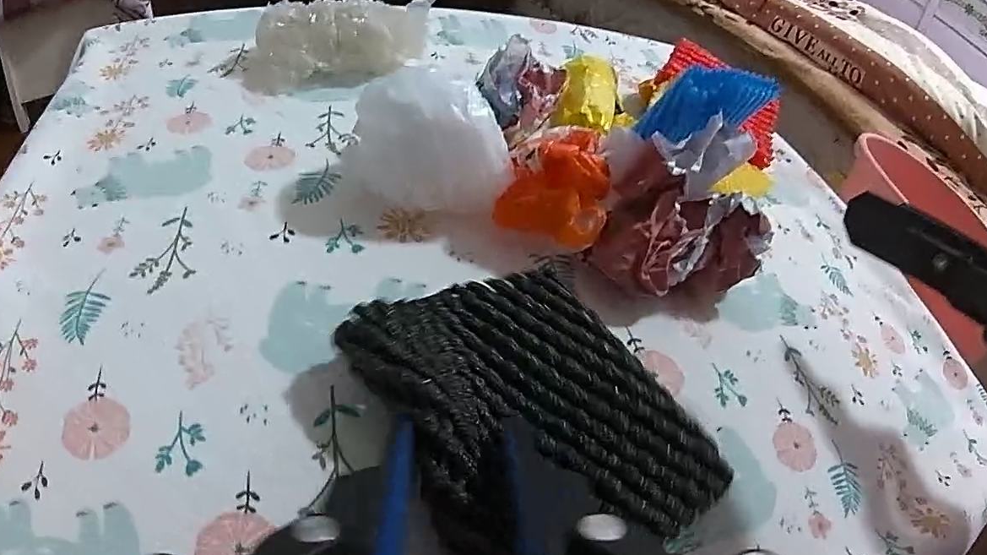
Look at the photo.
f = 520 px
From the viewpoint of someone looking back toward the camera, is the pink bin @ (887, 183) on their right or left? Answer in JSON. Answer: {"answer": "left"}
Which side edge of the frame is the pink bin @ (887, 183) farthest from: right or left? Answer in JSON. Answer: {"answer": "left"}
